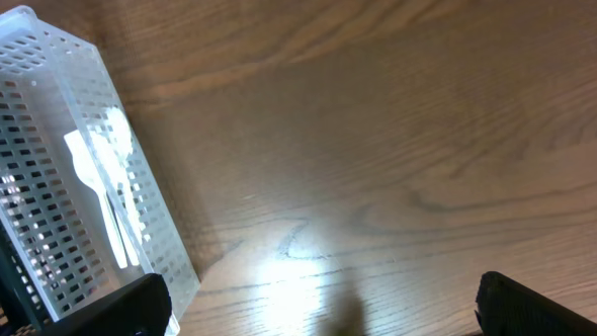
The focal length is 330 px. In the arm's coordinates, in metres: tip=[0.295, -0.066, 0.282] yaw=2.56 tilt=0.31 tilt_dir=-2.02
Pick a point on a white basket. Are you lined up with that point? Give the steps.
White basket: at (67, 70)
Where the gripper would land: (328, 177)
Offset right in the picture ≈ -0.248 m
Offset up in the picture ≈ 0.110 m
Picture right, in the arm's axes = (cos(yaw), sin(yaw)) = (cos(2.56), sin(2.56)) = (-0.836, 0.549)
Picture up, in the arm's axes = (-sin(yaw), cos(yaw)) = (-0.549, -0.836)
Move = offset right × picture right + offset up × picture up = -0.248 × (-0.836, 0.549) + 0.110 × (-0.549, -0.836) = (0.147, -0.228) m
Goal = tip + move = (0.295, -0.066) + (0.147, -0.228) = (0.442, -0.294) m
Length of the move = √(0.147² + (-0.228)²) = 0.271 m
Lined up (within 0.02 m)? 0.271 ≥ 0.02, so no
